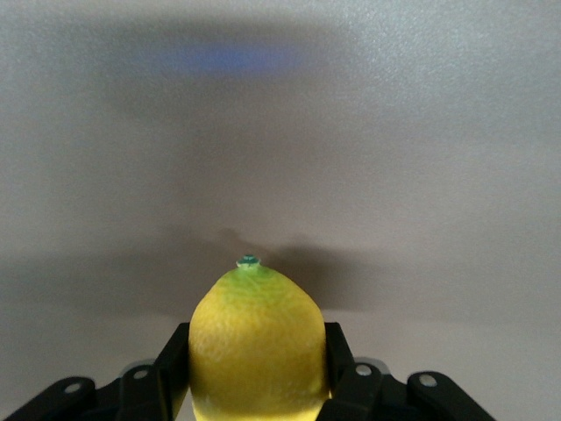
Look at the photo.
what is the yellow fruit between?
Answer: it's between the two black gripper fingers.
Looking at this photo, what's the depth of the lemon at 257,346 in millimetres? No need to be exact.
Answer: 124 mm
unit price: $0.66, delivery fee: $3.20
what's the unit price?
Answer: $0.66
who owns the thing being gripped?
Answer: can't tell from the photo
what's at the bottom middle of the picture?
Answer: a yellow lemon
